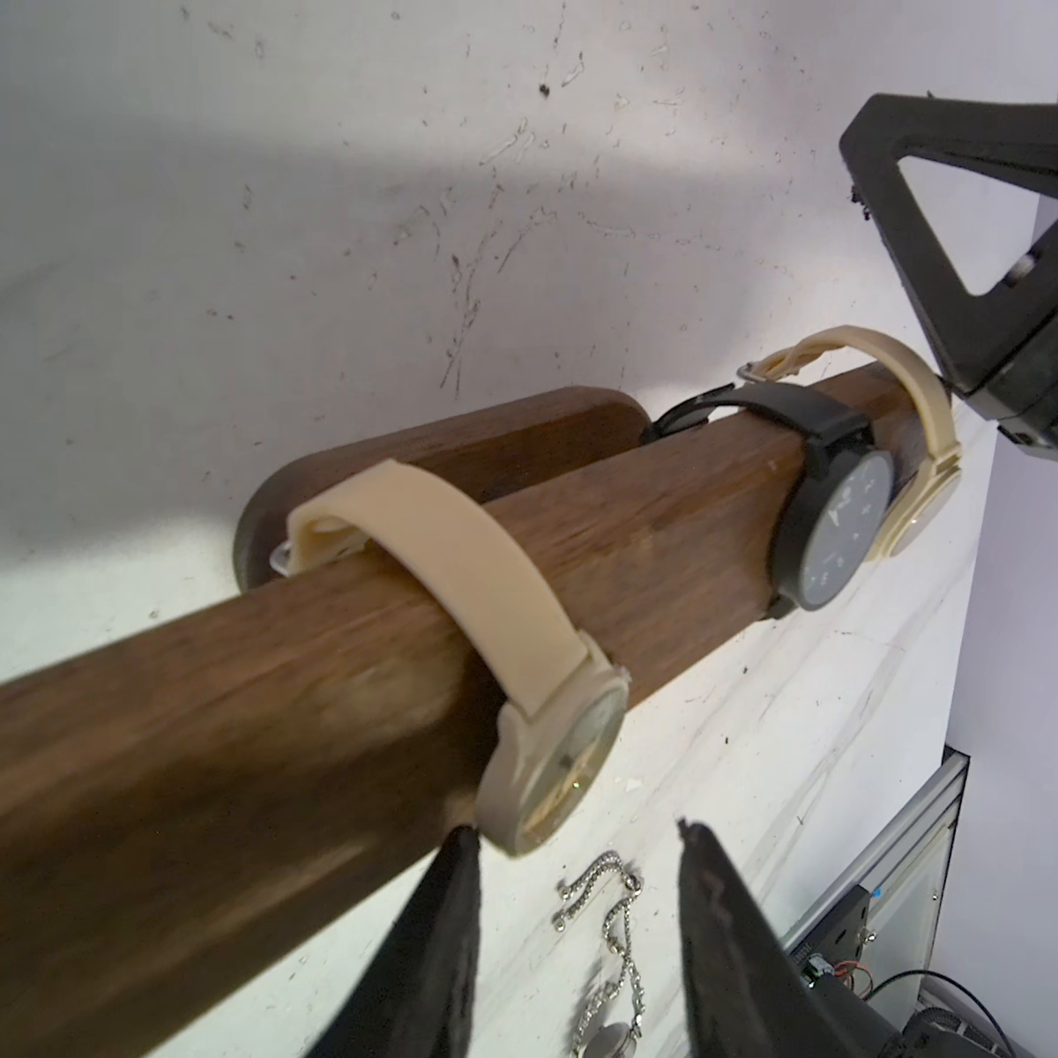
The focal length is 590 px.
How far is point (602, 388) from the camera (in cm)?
20.0
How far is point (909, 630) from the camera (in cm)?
43.5
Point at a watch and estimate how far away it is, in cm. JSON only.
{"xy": [399, 504], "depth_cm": 8.5}
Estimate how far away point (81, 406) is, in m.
0.119
